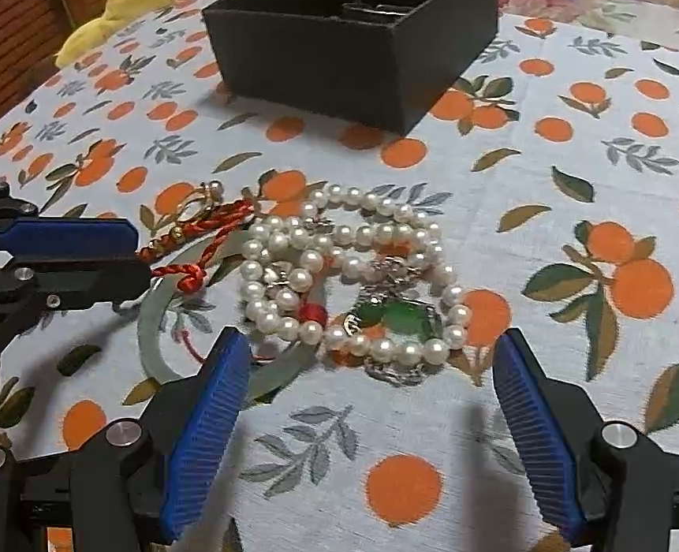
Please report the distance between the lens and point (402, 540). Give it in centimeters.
11.8 centimeters.

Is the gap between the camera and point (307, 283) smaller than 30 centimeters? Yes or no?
Yes

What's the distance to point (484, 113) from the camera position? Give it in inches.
Approximately 8.8 inches.

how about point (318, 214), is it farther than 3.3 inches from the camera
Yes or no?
Yes

